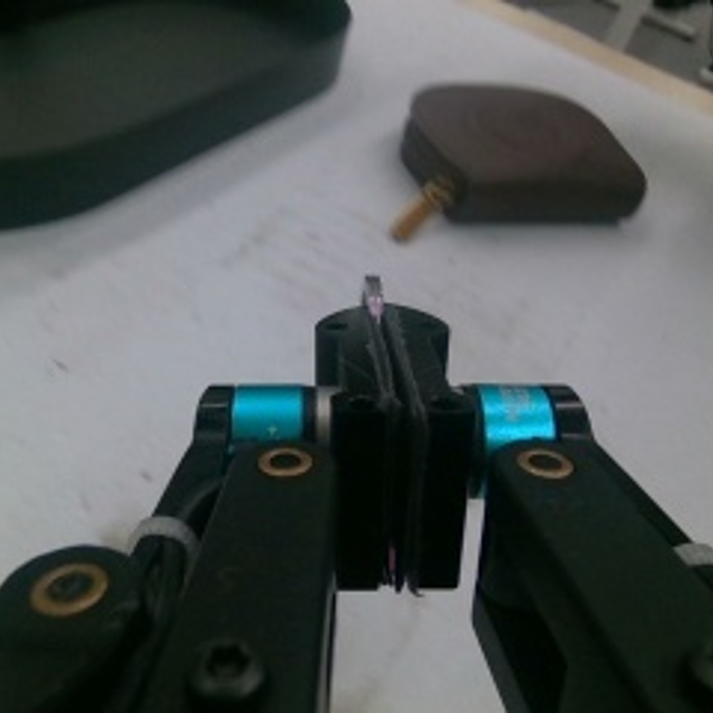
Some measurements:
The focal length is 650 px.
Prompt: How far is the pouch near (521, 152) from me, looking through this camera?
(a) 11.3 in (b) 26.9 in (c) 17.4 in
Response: (a) 11.3 in

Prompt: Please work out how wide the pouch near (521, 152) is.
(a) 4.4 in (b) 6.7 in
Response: (a) 4.4 in

